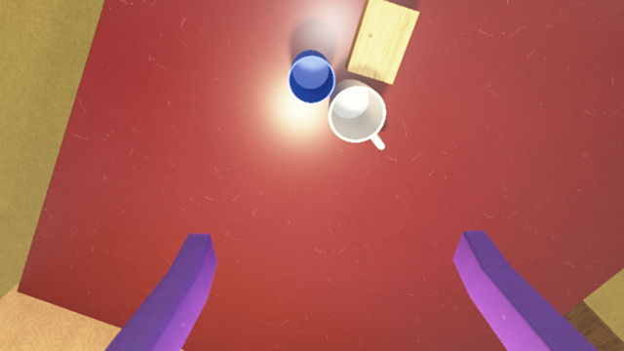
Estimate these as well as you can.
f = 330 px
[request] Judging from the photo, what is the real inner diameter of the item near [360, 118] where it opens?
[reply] 70 millimeters.
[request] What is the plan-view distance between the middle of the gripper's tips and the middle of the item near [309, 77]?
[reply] 4 millimeters.
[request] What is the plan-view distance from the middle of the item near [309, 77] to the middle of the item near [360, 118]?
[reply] 75 millimeters.
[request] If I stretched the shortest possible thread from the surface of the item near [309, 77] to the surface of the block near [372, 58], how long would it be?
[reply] 22 millimeters.
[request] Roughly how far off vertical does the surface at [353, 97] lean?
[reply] 90 degrees.
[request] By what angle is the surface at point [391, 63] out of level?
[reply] 0 degrees.
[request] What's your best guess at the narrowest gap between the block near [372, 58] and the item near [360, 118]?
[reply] 9 millimeters.
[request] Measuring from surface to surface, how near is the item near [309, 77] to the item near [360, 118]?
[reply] 8 millimeters.
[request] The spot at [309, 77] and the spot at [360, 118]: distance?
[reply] 99 millimeters.
